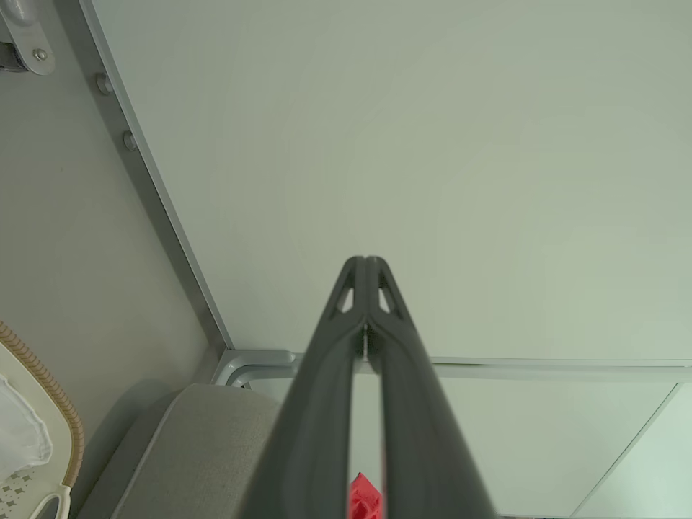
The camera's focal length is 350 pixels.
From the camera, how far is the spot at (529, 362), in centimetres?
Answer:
~80.6 centimetres
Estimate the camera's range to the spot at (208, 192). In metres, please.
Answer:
~0.644 metres
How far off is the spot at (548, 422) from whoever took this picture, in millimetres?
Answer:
~921 millimetres
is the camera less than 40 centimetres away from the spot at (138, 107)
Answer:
no
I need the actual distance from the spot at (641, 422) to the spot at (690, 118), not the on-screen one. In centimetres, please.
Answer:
~79.4 centimetres
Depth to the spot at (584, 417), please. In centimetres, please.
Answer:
~88.5 centimetres
